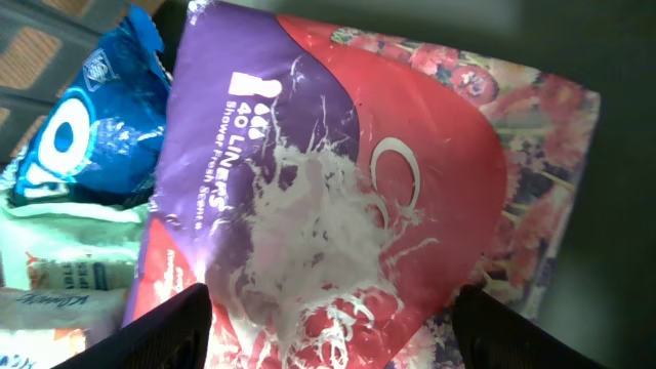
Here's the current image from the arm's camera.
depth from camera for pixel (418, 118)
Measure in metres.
0.086

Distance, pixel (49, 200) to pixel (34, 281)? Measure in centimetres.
3.5

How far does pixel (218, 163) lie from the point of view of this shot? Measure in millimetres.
91

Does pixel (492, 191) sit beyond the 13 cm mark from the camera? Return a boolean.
false

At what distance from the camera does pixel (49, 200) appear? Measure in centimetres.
13.7

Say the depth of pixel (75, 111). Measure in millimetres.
121

